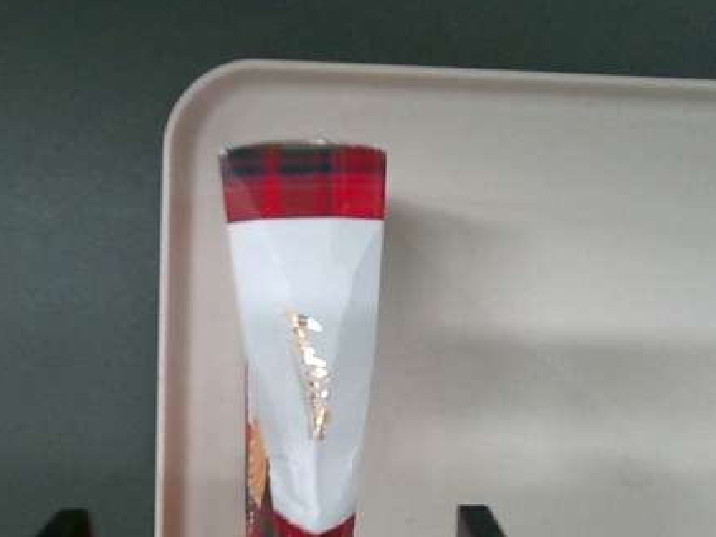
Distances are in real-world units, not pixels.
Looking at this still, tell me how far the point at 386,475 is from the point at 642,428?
0.105m

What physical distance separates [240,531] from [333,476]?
0.129 meters

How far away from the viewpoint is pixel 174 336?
24.9 centimetres

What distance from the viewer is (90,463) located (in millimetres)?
251

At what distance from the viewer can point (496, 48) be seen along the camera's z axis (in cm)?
25.8

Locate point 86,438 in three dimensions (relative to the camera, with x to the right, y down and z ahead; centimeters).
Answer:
(-11.1, 6.9, 25.1)

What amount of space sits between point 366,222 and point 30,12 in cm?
18.2

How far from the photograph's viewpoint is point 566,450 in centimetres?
26.0

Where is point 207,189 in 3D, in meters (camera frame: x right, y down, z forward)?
(-0.059, -0.031, 0.252)

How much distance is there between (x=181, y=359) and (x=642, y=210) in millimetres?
192

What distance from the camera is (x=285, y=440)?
0.148 meters

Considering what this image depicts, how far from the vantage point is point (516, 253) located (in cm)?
25.8

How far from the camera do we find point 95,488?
0.251 m

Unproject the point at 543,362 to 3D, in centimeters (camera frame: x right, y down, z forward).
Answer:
(7.4, 3.8, 25.9)

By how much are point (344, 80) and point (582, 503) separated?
0.194 metres

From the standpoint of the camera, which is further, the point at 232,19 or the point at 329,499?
the point at 232,19

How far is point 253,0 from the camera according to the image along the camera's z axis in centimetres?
25.3

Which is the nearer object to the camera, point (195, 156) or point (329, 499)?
point (329, 499)

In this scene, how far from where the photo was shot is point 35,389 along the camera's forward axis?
0.249 m

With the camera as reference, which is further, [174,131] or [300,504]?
[174,131]

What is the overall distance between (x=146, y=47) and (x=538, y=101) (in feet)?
0.507
